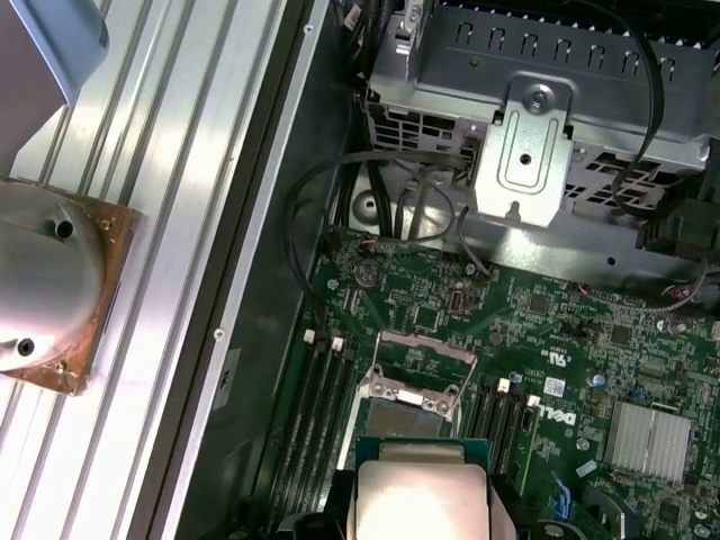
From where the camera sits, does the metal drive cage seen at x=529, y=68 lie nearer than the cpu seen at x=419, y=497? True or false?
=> false
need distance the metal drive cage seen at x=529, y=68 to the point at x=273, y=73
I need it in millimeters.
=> 151 millimeters
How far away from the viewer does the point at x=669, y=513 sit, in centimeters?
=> 29.1 centimeters
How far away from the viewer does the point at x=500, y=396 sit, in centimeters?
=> 30.5 centimeters
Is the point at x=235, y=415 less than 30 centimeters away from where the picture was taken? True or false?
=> true
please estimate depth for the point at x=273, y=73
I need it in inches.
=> 7.7 inches
